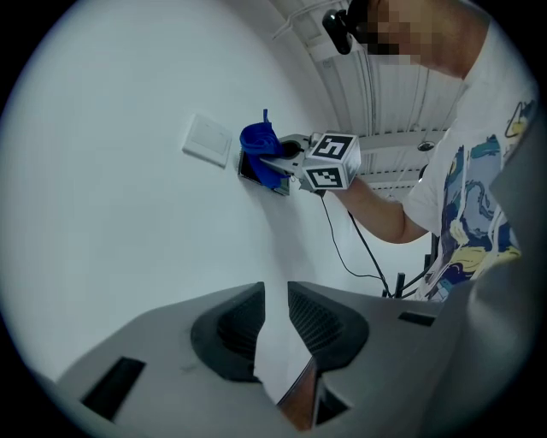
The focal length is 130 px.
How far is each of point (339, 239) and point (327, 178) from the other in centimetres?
105.5

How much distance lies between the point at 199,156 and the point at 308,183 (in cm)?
20.4

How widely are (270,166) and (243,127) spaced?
130 millimetres

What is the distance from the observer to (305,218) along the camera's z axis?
0.538 meters

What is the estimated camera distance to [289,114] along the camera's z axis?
48.6 centimetres

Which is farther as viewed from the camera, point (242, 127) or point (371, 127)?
point (371, 127)

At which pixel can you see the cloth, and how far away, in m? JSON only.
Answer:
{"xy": [258, 142], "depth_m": 0.225}

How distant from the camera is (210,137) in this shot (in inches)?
8.01

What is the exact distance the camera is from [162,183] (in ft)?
0.493

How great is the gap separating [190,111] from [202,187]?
0.481 ft

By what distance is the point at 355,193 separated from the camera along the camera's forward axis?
27.0cm

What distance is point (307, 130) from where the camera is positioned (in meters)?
0.639

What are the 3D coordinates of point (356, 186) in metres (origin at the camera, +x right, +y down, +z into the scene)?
(0.190, -0.072, 0.264)

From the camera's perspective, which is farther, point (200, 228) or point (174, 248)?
point (200, 228)

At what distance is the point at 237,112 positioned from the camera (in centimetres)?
25.8

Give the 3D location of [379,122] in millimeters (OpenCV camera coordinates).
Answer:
(1993, -1795, 1702)

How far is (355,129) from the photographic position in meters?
2.047
